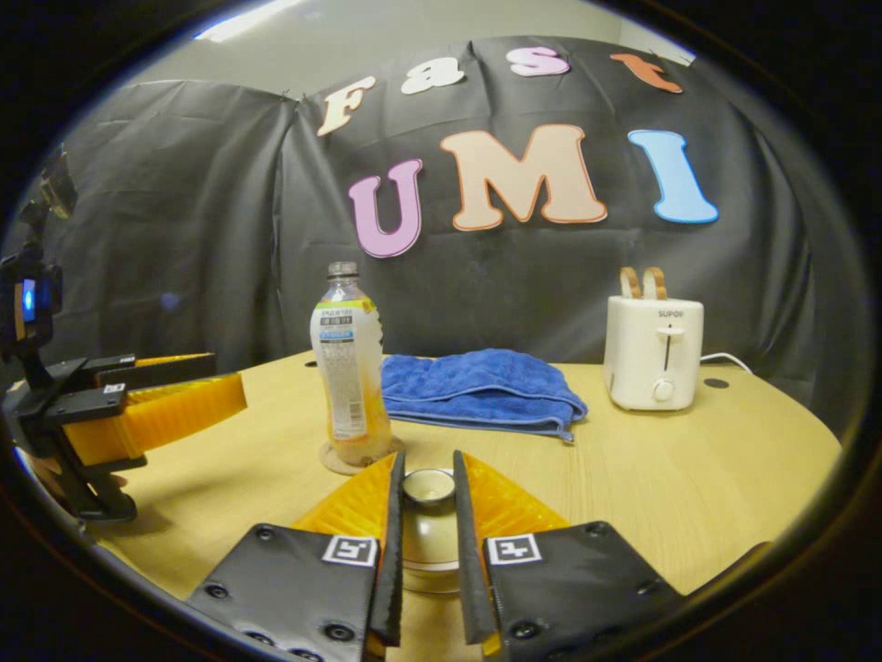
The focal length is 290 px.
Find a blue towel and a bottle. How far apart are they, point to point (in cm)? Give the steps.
Blue towel: at (490, 389), depth ~ 37.4 cm
Bottle: at (346, 323), depth ~ 22.5 cm
Offset in the image plane ~ 16.8 cm
Depth offset = 37.4 - 22.5 = 14.9 cm
Total distance = sqrt(offset in the image plane**2 + depth offset**2) = sqrt(16.8**2 + 14.9**2) = 22.5 cm
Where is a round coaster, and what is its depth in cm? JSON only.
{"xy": [331, 461], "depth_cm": 26.2}
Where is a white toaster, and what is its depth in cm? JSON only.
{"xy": [653, 323], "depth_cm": 29.2}
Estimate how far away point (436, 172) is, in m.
0.687
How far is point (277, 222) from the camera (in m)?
0.973
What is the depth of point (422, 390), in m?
0.428
